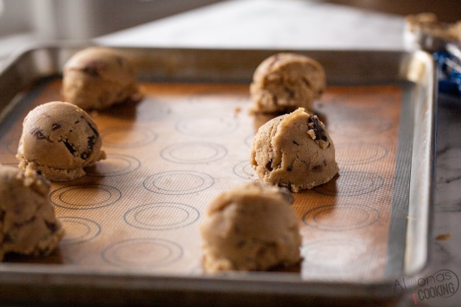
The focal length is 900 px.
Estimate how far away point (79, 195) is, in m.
0.62
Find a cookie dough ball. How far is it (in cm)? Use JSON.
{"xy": [250, 229], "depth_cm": 50.5}
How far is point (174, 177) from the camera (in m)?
0.64
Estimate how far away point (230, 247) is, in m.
0.51
